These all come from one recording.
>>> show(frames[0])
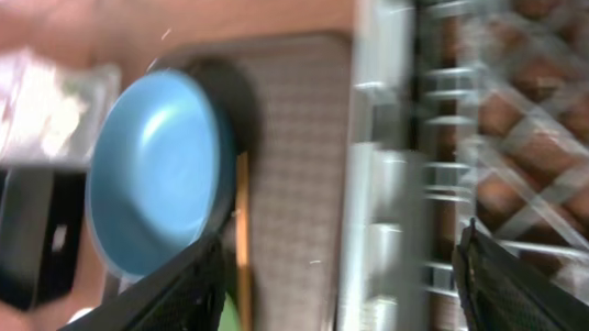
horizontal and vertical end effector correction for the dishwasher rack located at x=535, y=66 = right: 5.2 in, up: 0.5 in
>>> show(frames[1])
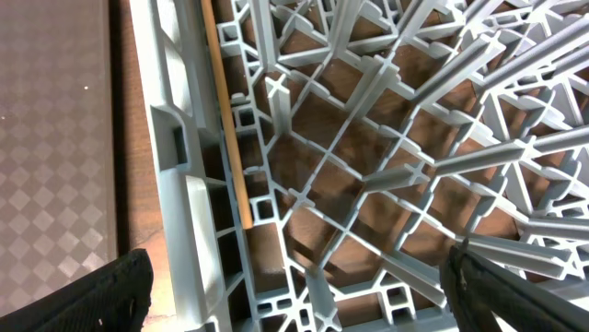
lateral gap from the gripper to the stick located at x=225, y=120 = left: 1.8 in
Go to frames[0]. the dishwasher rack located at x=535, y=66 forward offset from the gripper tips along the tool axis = 6.3 in
